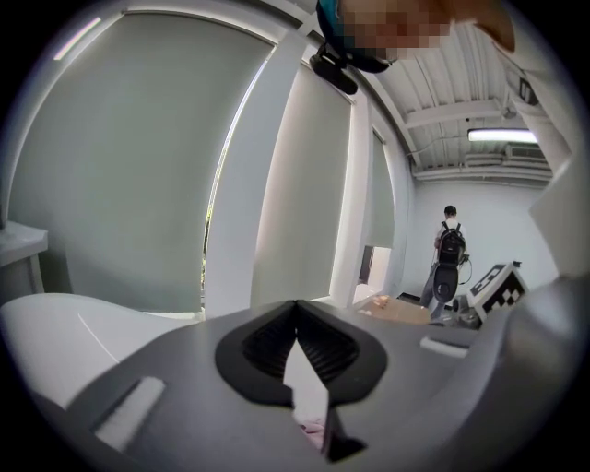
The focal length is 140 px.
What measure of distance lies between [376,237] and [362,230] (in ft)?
1.852

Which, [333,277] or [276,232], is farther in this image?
[333,277]

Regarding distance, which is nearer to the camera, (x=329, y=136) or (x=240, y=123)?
(x=240, y=123)

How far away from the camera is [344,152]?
100.5 centimetres

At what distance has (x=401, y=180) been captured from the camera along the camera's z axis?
5.572ft

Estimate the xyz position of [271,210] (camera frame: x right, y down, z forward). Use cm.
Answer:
(-15.0, -13.9, 76.0)

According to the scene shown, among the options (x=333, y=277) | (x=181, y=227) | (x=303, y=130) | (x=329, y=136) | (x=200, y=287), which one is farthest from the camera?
(x=333, y=277)

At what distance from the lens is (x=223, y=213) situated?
1.679 feet

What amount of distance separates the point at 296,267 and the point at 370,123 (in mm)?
1494

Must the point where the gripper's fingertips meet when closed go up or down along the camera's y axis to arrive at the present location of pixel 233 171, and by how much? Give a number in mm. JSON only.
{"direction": "up", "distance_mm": 311}

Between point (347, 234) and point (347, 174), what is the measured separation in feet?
1.646

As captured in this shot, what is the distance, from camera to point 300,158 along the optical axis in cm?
80.3

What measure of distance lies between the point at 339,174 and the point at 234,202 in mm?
828

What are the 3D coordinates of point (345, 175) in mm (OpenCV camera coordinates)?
(379, -487, 1049)

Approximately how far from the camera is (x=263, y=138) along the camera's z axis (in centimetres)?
53.1

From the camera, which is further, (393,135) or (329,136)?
(393,135)

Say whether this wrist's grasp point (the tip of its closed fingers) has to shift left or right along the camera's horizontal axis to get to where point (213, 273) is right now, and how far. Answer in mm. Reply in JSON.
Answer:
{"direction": "left", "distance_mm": 361}

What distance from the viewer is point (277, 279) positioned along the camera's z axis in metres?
0.855

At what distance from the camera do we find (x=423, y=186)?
82.96 inches

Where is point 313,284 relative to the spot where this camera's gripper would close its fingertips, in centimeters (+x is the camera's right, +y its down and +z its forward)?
(11.2, 32.9, 93.6)

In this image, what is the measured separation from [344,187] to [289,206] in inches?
21.09

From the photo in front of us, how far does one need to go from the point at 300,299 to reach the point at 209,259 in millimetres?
728

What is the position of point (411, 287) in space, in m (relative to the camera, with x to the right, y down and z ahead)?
(2.202, 1.011, 2.179)

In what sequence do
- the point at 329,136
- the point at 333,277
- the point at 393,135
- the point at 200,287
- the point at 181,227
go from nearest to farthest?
the point at 181,227 < the point at 200,287 < the point at 329,136 < the point at 333,277 < the point at 393,135

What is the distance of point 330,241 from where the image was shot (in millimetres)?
1065

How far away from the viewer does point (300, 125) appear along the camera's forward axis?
75.6cm

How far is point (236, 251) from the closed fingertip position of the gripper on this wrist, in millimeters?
515
